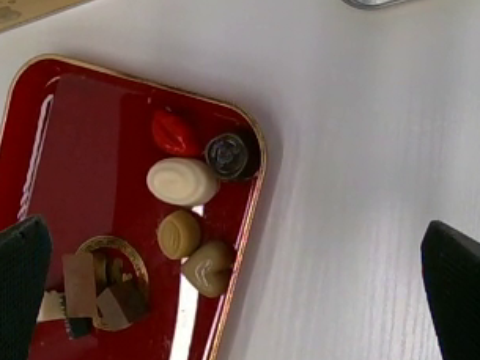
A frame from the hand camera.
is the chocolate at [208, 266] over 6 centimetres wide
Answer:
No.
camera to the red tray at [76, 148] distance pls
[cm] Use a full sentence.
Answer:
In camera coordinates, the red tray at [76, 148] has a depth of 36.6 centimetres.
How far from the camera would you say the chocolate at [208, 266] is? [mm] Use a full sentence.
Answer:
Seen from the camera, the chocolate at [208, 266] lies at a depth of 322 millimetres.
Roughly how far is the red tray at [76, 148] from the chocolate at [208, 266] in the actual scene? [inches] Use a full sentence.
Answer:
From the red tray at [76, 148] to the chocolate at [208, 266] it is 4.4 inches.
